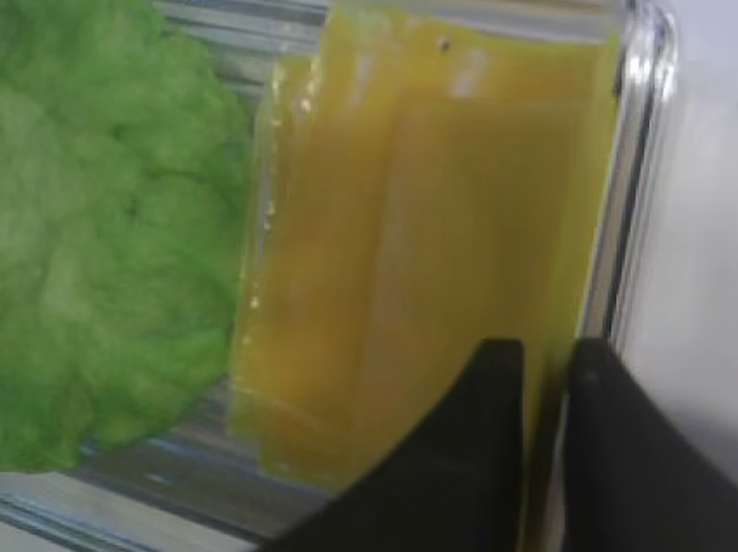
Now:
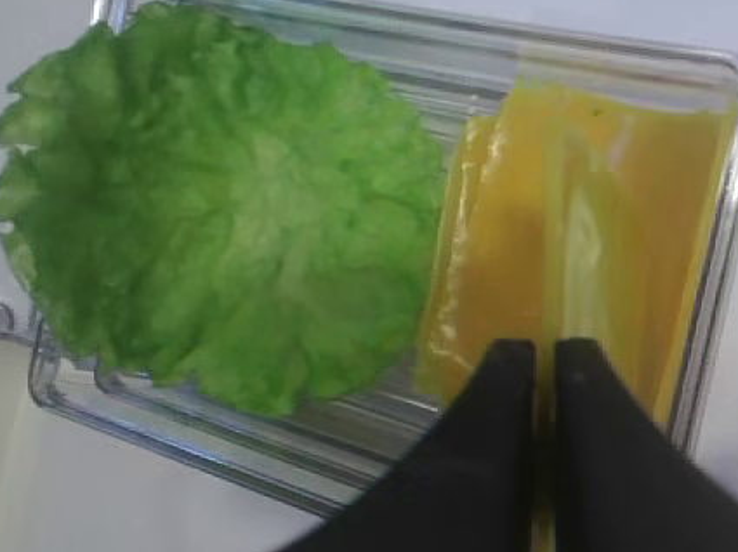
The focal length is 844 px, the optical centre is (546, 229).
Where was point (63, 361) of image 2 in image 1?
out of view
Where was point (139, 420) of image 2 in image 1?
out of view
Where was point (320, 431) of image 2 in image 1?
[122, 483]
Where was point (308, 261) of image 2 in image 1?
[80, 264]
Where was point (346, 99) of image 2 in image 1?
[111, 40]
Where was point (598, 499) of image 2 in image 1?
on the gripper
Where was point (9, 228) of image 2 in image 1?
out of view
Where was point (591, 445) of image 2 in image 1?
on the gripper
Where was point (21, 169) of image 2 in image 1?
out of view
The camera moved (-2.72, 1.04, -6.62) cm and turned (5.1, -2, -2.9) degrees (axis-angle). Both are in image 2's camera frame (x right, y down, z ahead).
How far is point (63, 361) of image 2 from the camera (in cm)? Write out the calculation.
Match in image 1: out of view, so can't triangulate
Depth by eye ≈ 25.4 cm
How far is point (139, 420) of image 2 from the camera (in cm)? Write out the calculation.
Match in image 1: out of view, so can't triangulate
Depth by eye ≈ 26.4 cm
